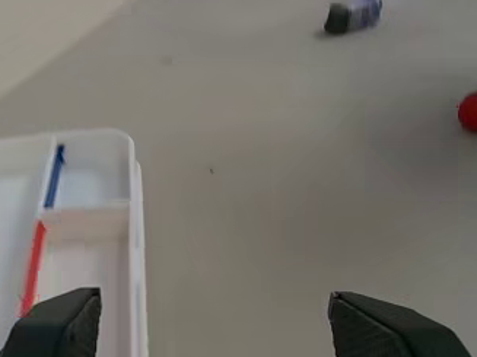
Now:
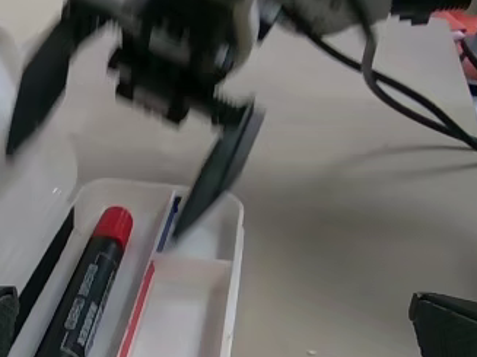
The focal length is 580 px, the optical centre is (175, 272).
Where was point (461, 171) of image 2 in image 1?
out of view
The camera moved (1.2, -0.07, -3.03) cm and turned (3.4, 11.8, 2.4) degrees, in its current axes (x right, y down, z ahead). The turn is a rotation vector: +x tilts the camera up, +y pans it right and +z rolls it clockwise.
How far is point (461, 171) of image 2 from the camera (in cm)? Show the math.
In image 1: out of view, so can't triangulate
Depth ≈ 39.4 cm
